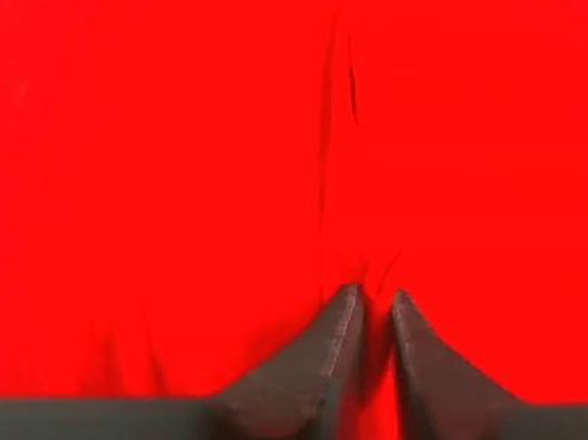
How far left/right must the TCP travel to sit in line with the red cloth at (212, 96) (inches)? left: 1.8
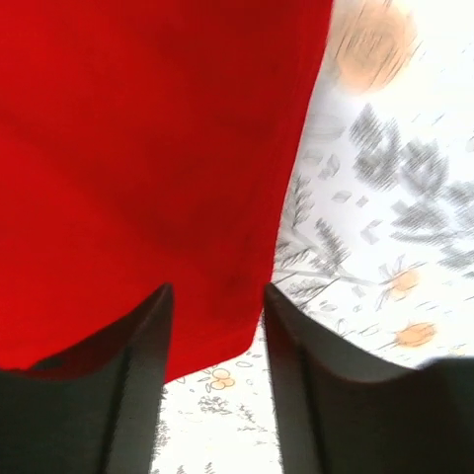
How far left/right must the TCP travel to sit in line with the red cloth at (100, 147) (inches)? left: 1.7
